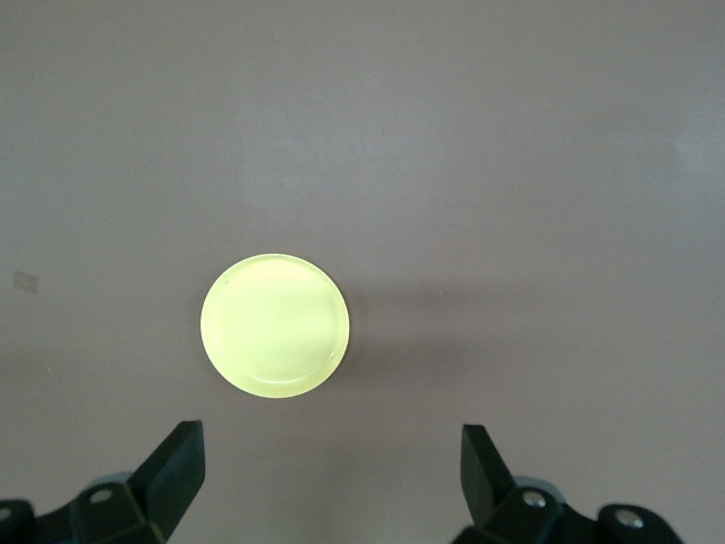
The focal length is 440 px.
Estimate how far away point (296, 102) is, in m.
0.529
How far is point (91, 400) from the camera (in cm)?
57.4
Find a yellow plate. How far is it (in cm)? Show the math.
Pixel: (275, 320)
Edge pixels: (201, 325), (348, 325)
Apparent size = 348 - 201 = 147 px
Physical size ≈ 18.5 cm
Depth = focal length × physical size / apparent size = 440 × 18.5 / 147 = 55.4 cm
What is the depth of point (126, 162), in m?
0.534
